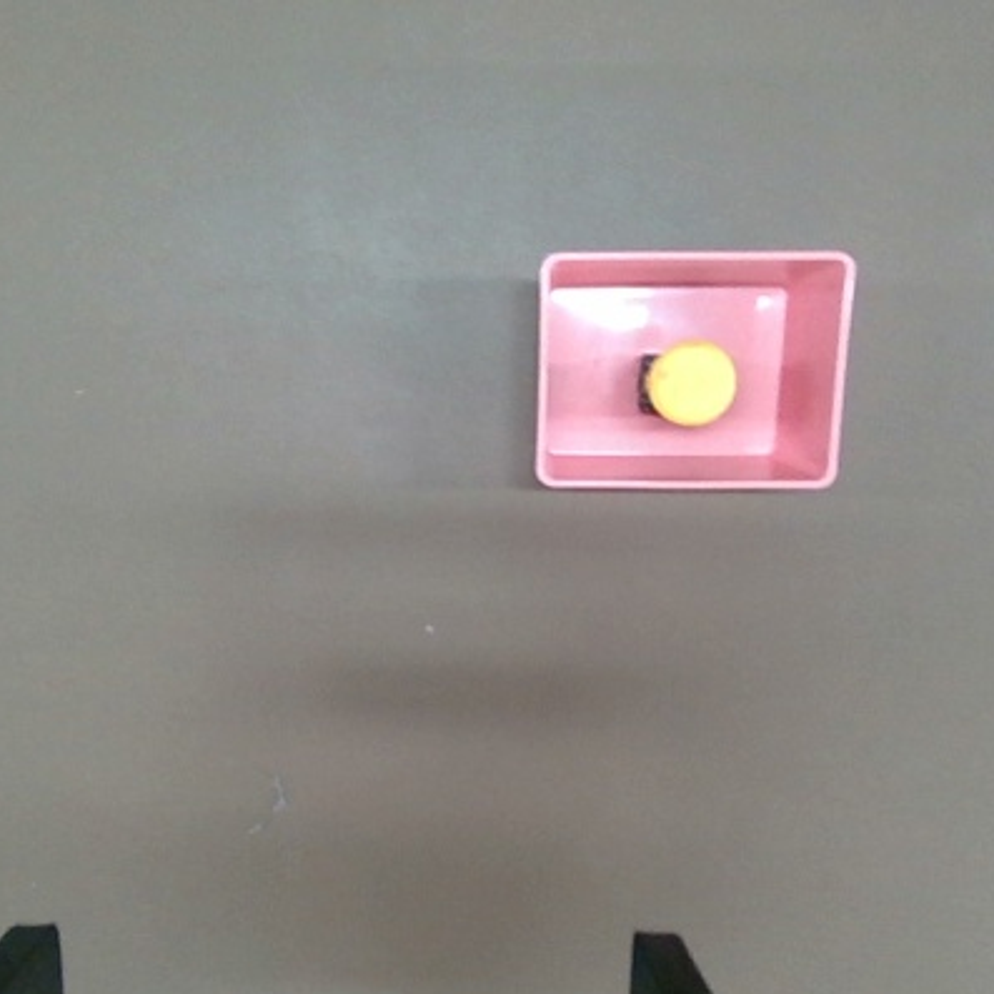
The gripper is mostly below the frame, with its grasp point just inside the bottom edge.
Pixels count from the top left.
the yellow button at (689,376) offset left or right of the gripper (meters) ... right by 0.139
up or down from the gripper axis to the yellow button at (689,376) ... up
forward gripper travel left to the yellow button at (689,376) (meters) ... 0.302
